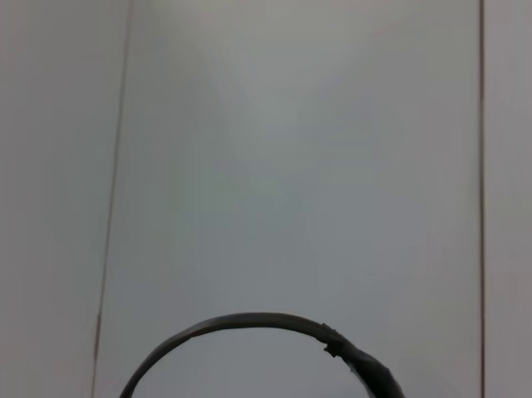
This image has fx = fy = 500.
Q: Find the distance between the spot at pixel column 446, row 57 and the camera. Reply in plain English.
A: The spot at pixel column 446, row 57 sits 42.7 cm from the camera.
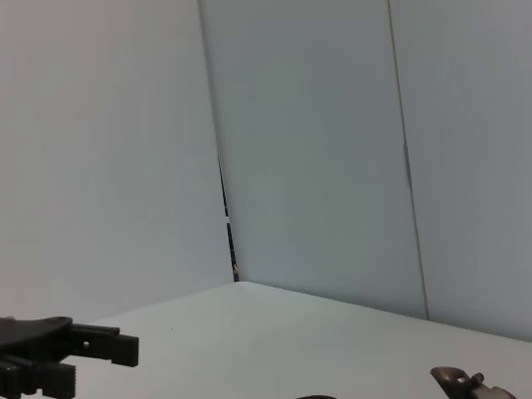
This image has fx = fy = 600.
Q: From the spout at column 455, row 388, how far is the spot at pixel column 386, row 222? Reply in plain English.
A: Between the spout at column 455, row 388 and the spot at pixel column 386, row 222, the distance is 42.0 cm.
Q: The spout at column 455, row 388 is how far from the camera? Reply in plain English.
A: From the lens, the spout at column 455, row 388 is about 30.5 cm away.
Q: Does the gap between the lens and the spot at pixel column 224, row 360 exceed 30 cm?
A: yep
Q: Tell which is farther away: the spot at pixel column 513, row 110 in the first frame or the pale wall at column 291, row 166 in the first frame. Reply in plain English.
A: Comparing the pale wall at column 291, row 166 in the first frame and the spot at pixel column 513, row 110 in the first frame, the more distant object is the pale wall at column 291, row 166 in the first frame.
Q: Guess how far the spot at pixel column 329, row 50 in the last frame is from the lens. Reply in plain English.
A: From the lens, the spot at pixel column 329, row 50 in the last frame is about 74.0 cm away.
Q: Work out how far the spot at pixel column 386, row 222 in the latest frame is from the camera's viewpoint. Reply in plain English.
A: The camera is separated from the spot at pixel column 386, row 222 in the latest frame by 71.7 cm.
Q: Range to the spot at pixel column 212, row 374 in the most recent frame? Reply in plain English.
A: The z-distance from the camera to the spot at pixel column 212, row 374 in the most recent frame is 60.7 cm.
